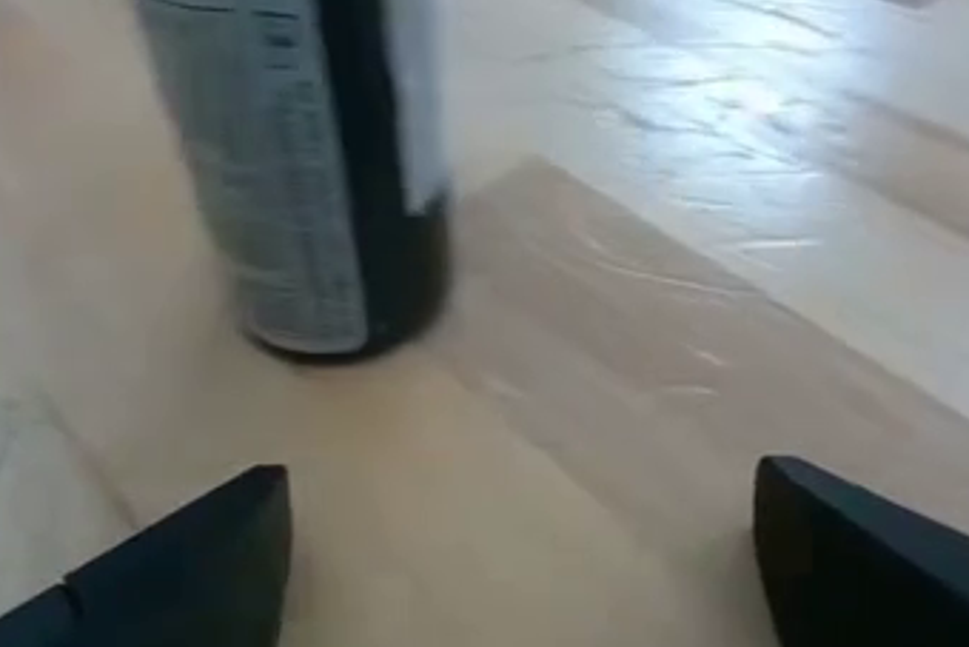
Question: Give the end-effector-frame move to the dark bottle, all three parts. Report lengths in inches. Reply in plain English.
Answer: 1.1 inches to the left, 1.9 inches up and 0.2 inches forward from the fingertips.

